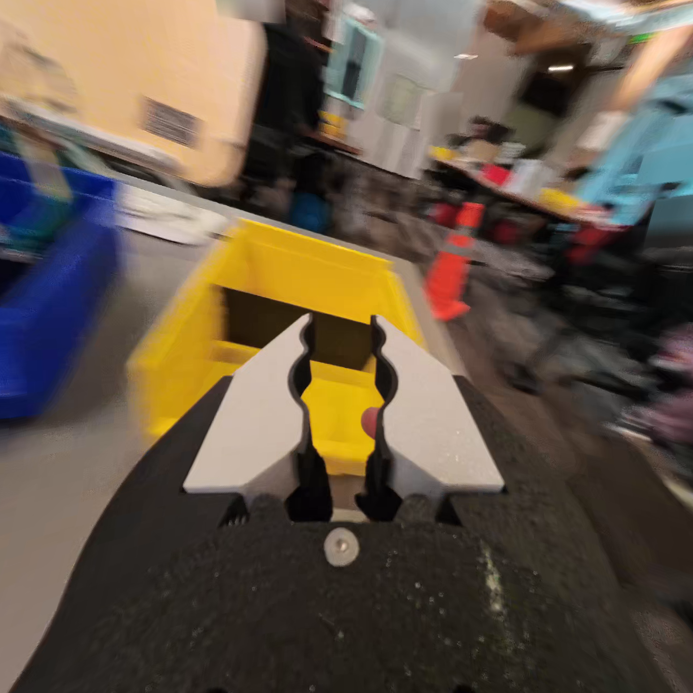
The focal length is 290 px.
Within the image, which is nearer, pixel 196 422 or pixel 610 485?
pixel 196 422

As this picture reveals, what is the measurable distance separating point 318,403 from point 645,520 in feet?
4.014

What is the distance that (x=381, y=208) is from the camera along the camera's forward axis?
3.828 meters

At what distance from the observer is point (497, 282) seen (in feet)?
9.921

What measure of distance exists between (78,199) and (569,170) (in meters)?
5.171

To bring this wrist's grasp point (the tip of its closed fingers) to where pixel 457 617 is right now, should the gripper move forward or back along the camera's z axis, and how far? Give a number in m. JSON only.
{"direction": "back", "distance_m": 0.110}

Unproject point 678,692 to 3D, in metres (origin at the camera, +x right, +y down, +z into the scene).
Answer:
(0.910, 0.947, 0.797)

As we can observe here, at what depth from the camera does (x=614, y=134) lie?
13.868ft

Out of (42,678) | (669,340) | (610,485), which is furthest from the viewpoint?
(669,340)

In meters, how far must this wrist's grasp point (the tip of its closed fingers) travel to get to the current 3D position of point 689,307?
1.971

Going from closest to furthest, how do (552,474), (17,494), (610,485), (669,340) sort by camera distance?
(552,474) < (17,494) < (610,485) < (669,340)

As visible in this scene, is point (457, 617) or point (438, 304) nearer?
point (457, 617)

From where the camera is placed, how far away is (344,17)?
138.3 cm

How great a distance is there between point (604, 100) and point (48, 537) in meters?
7.289

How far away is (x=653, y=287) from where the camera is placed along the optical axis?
2471 millimetres

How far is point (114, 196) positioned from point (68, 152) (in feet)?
0.710

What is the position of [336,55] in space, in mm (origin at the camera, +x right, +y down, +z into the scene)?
(-48, -1461, 1462)

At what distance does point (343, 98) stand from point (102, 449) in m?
2.005

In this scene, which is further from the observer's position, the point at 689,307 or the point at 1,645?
the point at 689,307

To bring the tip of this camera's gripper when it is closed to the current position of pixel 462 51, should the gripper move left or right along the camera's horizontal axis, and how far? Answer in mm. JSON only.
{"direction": "right", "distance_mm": 1995}

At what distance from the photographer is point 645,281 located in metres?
2.294

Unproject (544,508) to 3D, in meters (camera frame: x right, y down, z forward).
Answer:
(0.040, 0.033, 0.059)

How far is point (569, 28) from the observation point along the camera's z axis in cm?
431.4

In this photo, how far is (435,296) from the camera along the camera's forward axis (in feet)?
6.432

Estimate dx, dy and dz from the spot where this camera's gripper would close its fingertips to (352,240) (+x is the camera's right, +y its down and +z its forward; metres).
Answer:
(0.052, -0.941, 2.480)

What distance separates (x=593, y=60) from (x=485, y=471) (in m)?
7.628

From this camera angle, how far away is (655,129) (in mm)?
3965
